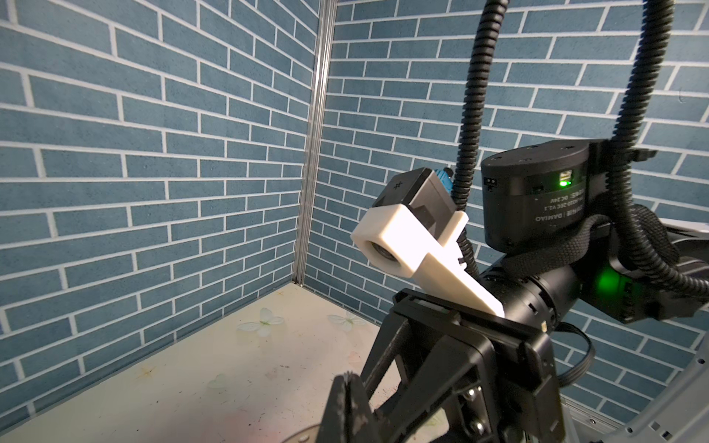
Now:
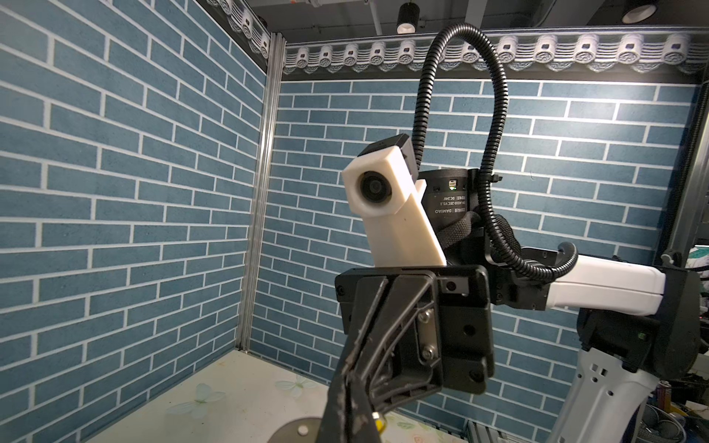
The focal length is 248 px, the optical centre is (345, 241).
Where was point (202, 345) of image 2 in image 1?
[264, 275]
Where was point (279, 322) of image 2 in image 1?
[331, 262]
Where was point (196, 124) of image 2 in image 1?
[250, 47]
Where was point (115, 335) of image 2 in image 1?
[193, 260]
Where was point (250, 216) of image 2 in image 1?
[305, 154]
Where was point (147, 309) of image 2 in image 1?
[217, 239]
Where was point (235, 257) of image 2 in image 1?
[291, 196]
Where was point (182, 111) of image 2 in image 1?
[235, 32]
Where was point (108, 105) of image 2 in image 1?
[164, 27]
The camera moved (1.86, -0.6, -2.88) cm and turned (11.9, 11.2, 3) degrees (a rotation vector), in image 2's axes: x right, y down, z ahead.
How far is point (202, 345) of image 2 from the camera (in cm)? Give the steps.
Same point in image 1: (264, 275)
Lens distortion: small, but non-square pixels can throw off triangulation
Depth ≈ 72.3 cm
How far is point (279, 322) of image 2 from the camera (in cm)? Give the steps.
Same point in image 1: (331, 262)
Lens distortion: small
Without the rotation = (331, 262) rotated by (-11.9, -11.2, -3) degrees = (282, 319)
Disparity in x = 282 - 279 = 3 px, too small to triangulate
Depth ≈ 84.3 cm
